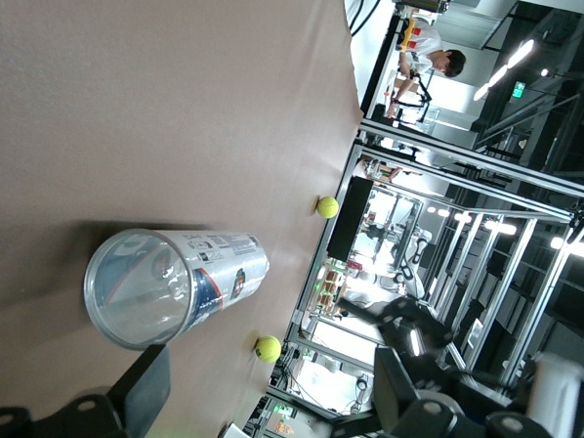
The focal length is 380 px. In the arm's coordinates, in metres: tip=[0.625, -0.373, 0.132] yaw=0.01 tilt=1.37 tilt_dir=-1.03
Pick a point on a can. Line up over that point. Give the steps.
Can: at (138, 278)
Where the gripper would land: (18, 265)
Gap right in the image: about 0.031 m
Gap up in the image: about -0.085 m
Image right, in the arm's axes = (cos(yaw), sin(yaw)) = (cos(0.01), sin(0.01)) = (1.000, 0.010)
Image up, in the arm's axes = (-sin(yaw), cos(yaw)) = (-0.010, 1.000)
Move = gap right * image right + gap up * image up = 0.031 * (1.000, 0.010) + (-0.085) * (-0.010, 1.000) = (0.032, -0.085) m
Target = tip + move = (0.625, -0.373) + (0.032, -0.085) = (0.657, -0.458) m
Length of the move = sqrt(0.032^2 + (-0.085)^2) = 0.091 m
Already lined up (within 0.02 m)? 0.091 >= 0.02, so no
